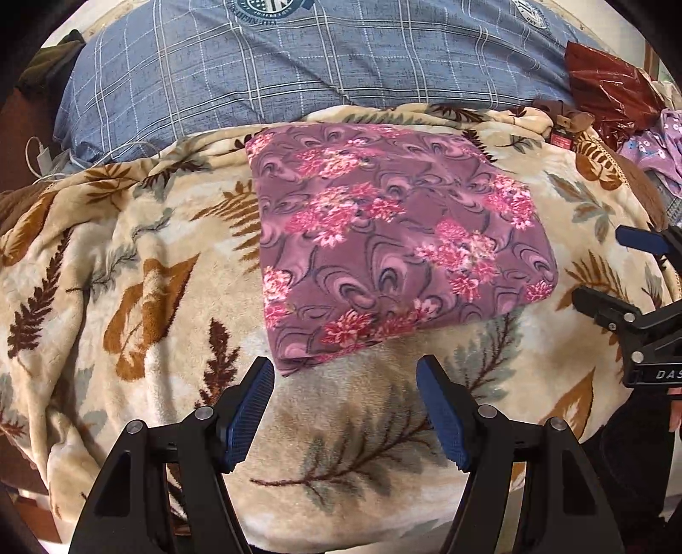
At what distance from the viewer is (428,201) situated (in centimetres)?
20.2

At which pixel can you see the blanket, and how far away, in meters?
(128, 277), 0.260 meters

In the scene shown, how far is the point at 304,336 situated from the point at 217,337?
90mm

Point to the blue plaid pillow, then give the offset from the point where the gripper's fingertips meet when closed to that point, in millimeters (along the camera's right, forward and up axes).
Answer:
(299, 68), offset (-80, 243, 460)

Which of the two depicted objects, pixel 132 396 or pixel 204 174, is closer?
pixel 132 396

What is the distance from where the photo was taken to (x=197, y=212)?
31.5 centimetres

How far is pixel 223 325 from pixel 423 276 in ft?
0.55

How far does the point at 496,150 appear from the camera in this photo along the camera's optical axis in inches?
15.20

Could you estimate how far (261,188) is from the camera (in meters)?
0.23

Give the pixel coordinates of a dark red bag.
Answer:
[610, 81]

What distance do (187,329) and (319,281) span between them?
0.14 m

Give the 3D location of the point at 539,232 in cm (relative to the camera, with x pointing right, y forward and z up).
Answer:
(18.6, 19.1, 5.3)

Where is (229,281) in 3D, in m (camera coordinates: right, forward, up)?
(-0.106, 0.235, 0.007)

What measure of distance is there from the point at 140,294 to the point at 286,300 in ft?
0.67

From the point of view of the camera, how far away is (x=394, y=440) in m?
0.16

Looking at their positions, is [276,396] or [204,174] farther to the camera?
[204,174]

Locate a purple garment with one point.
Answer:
(657,145)

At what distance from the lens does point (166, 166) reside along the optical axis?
0.37 meters

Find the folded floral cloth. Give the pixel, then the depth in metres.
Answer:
(392, 239), 0.186 metres

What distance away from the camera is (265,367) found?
0.11 m

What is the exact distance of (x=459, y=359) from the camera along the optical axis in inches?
7.44

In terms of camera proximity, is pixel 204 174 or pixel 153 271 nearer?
pixel 153 271
